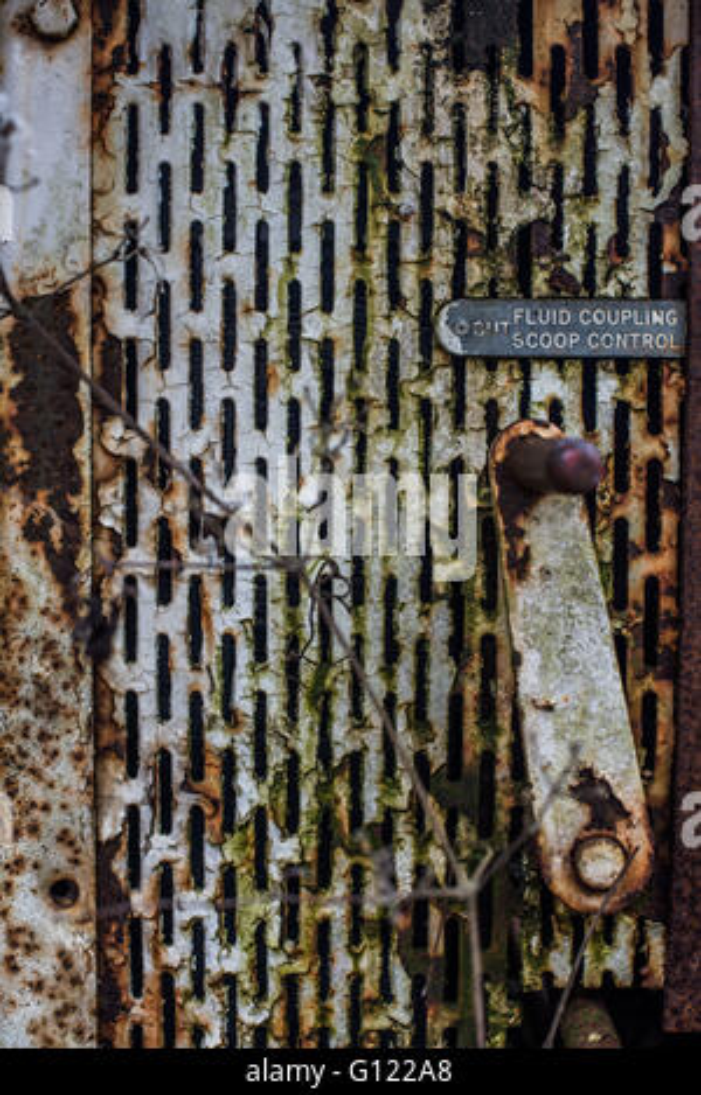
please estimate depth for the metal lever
61.1 centimeters

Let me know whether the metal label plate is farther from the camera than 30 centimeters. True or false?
True

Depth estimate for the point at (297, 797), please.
66.9 centimeters

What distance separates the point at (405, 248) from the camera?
66.0 centimeters

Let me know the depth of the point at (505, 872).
66.9 centimeters

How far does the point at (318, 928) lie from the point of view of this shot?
67.2 centimeters

